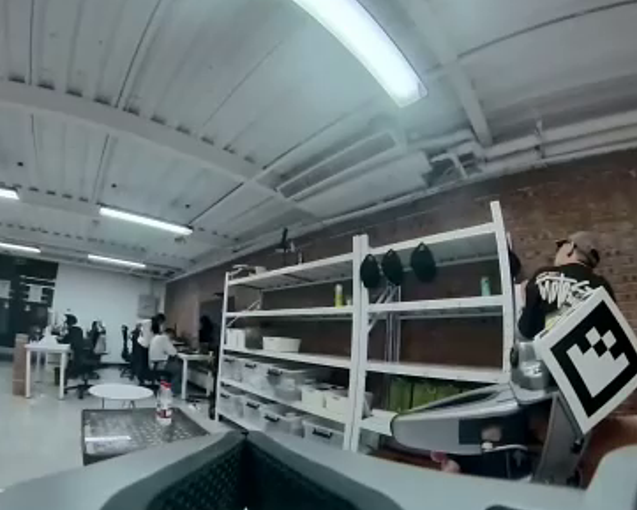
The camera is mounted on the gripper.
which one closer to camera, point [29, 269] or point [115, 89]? Point [115, 89]
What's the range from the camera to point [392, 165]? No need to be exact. About 8 ft
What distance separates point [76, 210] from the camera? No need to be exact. About 9 ft
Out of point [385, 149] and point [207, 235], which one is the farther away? Point [207, 235]
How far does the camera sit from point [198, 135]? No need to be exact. About 7 ft
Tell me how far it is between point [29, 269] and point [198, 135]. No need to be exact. About 19 ft
